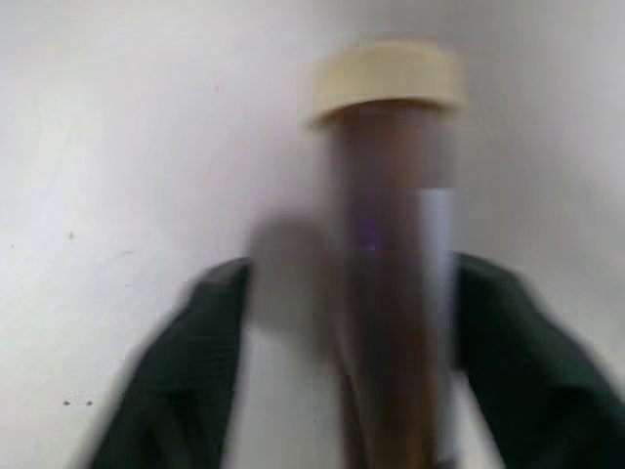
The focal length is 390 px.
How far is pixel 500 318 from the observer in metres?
0.070

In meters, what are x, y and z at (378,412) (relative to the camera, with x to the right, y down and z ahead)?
(0.014, 0.037, 0.079)

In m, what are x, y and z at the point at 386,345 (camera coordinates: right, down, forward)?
(0.016, 0.023, 0.078)

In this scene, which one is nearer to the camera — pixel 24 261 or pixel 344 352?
pixel 344 352

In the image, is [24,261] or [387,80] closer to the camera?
[387,80]

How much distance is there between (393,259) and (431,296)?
0.44 inches

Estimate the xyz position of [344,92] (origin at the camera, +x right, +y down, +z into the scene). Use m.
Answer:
(0.007, -0.028, 0.077)

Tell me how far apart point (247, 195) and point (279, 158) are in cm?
1.4

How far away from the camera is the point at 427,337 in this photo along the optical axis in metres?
0.078

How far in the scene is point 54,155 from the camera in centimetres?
10.9

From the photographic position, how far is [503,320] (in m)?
0.069

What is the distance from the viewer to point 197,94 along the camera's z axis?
0.108 meters

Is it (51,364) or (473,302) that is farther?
(51,364)

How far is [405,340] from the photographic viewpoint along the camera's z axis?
0.255ft

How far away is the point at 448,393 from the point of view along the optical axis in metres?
0.083

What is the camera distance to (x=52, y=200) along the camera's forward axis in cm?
10.9

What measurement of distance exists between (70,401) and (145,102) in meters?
0.089

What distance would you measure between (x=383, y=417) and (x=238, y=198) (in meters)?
0.066

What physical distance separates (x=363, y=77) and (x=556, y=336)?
2.29 inches

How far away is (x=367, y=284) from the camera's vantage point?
0.078 meters
